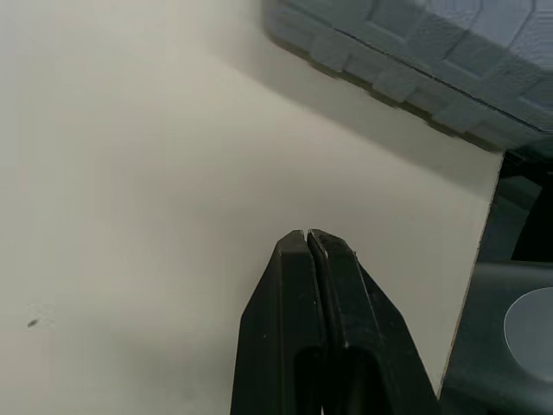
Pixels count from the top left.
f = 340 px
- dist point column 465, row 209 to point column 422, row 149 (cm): 3
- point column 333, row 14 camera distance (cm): 10
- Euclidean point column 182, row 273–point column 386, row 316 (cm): 6
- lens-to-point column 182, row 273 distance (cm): 10
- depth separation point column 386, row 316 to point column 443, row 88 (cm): 5
